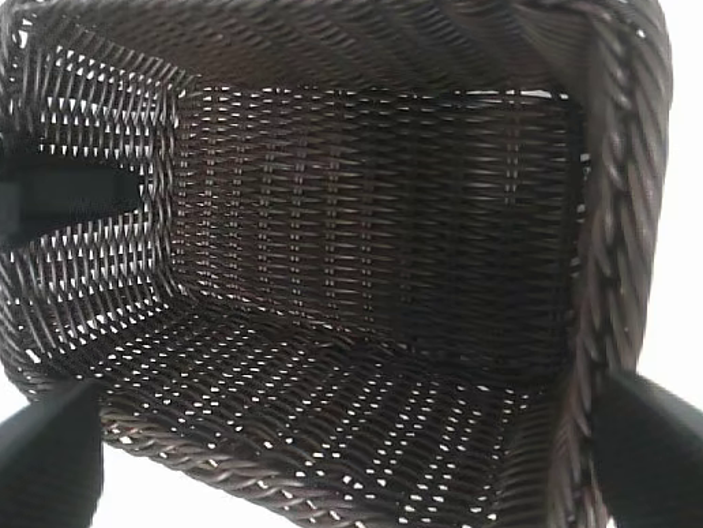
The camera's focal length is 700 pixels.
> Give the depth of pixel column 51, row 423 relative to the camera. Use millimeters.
102mm
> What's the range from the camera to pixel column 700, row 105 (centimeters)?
28.7cm
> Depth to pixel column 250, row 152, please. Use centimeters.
37.2cm
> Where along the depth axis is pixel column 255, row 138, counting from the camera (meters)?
0.370m
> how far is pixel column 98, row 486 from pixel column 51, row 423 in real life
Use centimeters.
2.3cm
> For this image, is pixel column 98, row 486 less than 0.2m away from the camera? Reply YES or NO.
YES
